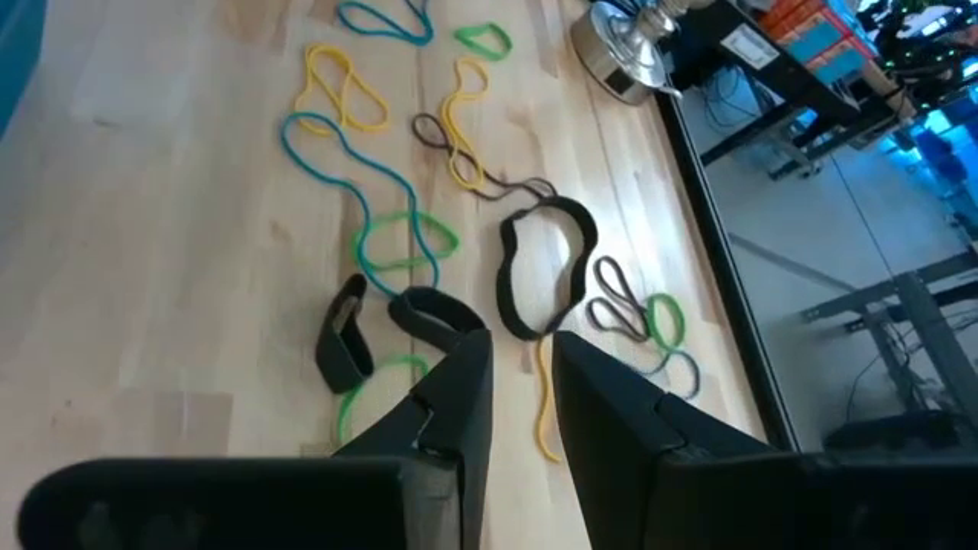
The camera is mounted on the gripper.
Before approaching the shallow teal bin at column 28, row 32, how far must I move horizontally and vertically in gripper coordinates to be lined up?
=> To line the gripper up with the shallow teal bin at column 28, row 32 in its own frame, it should move 19.5 centimetres left and 7.6 centimetres up.
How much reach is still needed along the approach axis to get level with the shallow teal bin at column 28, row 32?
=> Looks like 12.4 centimetres.
